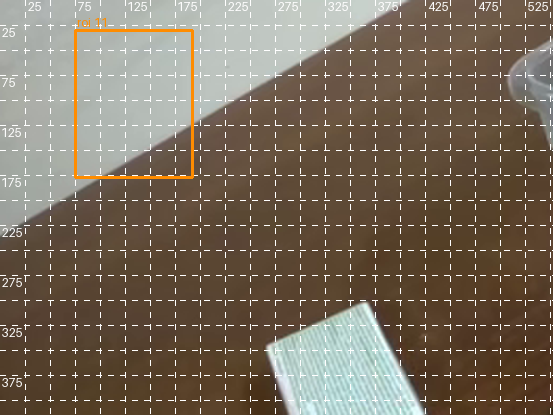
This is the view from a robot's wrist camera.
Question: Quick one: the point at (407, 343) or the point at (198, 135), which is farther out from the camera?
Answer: That's the point at (198, 135).

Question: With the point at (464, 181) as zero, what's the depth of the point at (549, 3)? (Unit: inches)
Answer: 5.0 in behind.

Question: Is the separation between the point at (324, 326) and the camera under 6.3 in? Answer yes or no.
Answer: No

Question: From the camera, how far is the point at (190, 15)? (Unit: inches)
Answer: Estimated at 23.3 in.

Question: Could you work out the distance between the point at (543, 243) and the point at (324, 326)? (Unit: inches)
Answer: About 4.5 in.

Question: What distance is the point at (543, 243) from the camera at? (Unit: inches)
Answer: 13.6 in.

